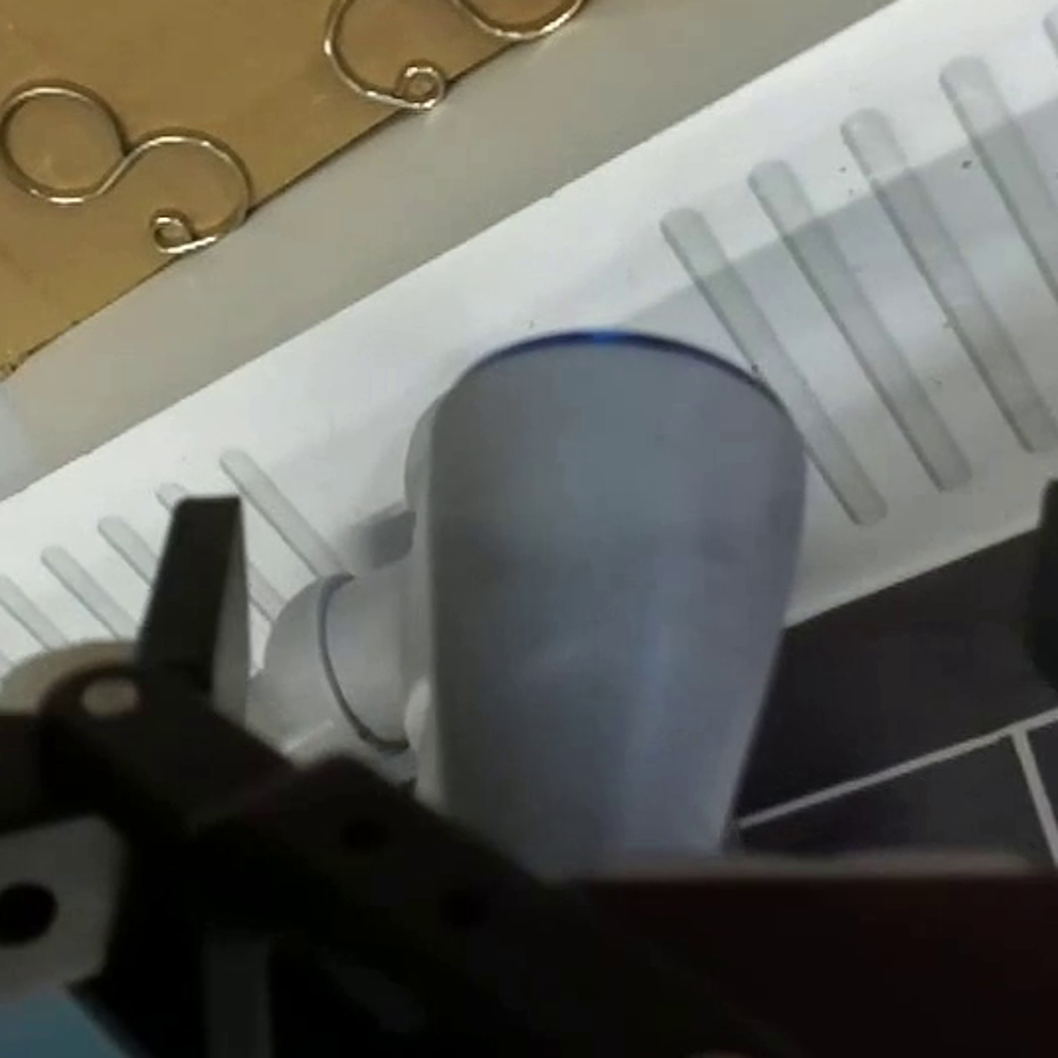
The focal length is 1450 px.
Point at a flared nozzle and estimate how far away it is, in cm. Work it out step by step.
Location: (600, 582)
Endpoints: (420, 608), (789, 596)
Size in the image = √((789 - 420)² + (608 - 596)²) = 369 px
Physical size ≈ 6.4 cm
Distance from the camera = focal length × physical size / size in the image = 1450 × 6.4 / 369 = 25.1 cm
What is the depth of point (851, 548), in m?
0.310
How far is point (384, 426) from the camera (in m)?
0.310
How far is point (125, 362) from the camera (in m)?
0.365
